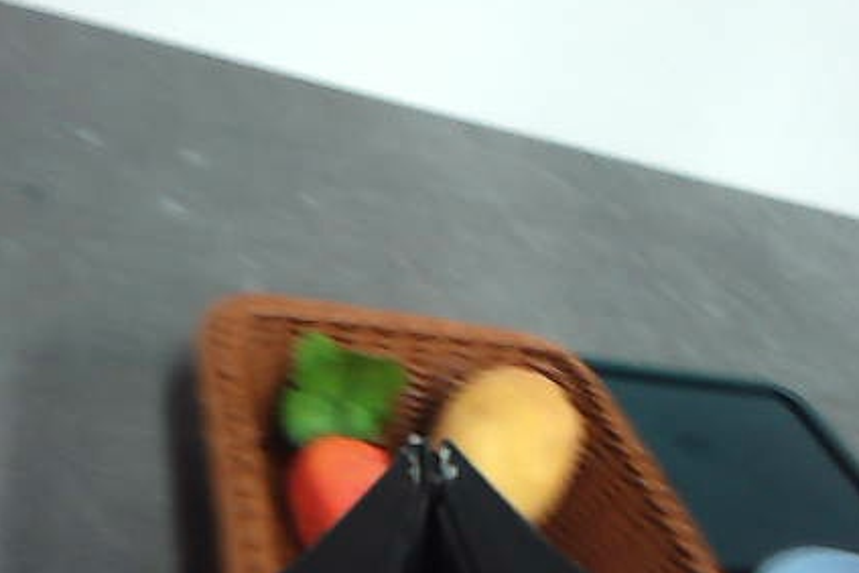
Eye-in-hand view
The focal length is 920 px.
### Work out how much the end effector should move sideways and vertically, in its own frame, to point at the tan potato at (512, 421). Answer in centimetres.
3.3 to the right; 11.0 down

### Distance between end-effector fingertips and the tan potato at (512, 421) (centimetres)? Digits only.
24.4

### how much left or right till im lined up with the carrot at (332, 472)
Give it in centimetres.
3.7 to the left

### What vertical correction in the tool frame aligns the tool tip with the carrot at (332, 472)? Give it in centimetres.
11.2 down

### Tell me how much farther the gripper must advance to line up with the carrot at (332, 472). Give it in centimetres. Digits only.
18.0

